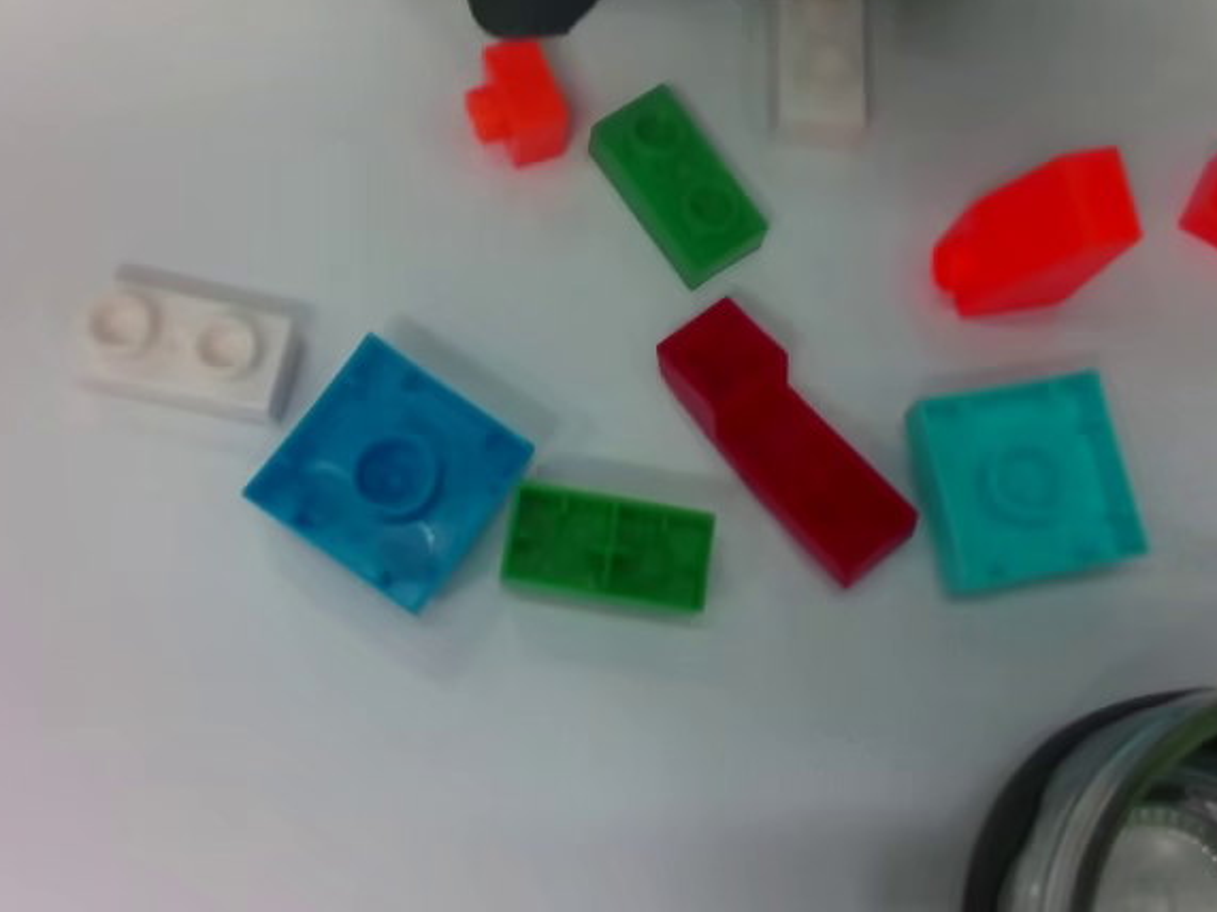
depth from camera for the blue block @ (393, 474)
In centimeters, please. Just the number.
20.6
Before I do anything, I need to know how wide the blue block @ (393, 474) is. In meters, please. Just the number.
0.033
